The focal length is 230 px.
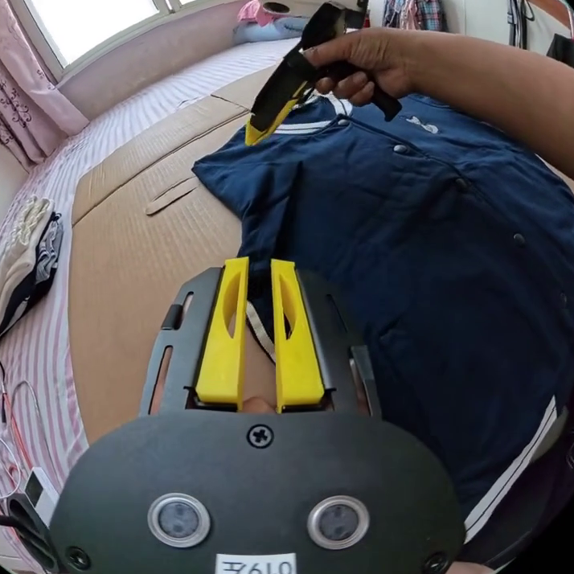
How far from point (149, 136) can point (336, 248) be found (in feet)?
2.52

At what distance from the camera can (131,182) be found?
467 mm

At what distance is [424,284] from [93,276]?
1.823 ft

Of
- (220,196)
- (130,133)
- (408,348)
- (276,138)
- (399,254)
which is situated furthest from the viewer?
(130,133)

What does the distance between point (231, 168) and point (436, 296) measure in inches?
16.04

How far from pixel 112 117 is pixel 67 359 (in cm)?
168.1

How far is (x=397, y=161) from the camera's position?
33.4cm

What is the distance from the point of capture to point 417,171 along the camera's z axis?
0.31 metres

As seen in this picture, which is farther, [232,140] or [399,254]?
[232,140]

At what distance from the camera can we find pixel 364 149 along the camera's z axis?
358mm

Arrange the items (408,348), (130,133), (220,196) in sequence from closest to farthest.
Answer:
(408,348), (220,196), (130,133)

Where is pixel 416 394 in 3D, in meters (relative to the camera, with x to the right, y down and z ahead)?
(0.134, 0.111, 0.202)

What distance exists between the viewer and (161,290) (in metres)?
0.31

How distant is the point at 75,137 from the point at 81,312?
6.090ft

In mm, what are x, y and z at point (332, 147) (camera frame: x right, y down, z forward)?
(94, -260, 377)

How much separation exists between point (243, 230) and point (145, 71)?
92.35 inches

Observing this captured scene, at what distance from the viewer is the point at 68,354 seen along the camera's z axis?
0.28 meters

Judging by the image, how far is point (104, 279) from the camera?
0.34 m

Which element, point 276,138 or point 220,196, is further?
point 276,138

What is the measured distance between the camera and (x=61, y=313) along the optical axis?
12.98 inches

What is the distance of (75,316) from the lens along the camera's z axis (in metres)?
0.31

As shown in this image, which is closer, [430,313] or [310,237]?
[430,313]

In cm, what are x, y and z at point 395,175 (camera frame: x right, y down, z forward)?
(18.5, -17.5, 32.3)
